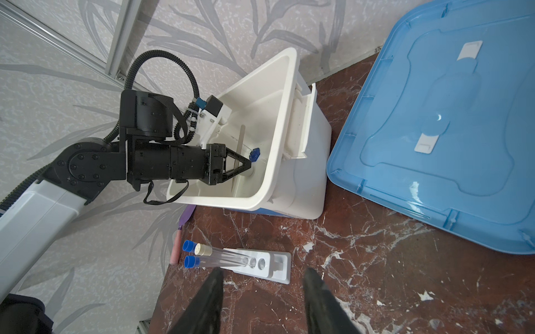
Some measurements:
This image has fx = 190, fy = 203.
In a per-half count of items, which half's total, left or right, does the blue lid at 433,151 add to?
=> right
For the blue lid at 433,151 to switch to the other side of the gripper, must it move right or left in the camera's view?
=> left
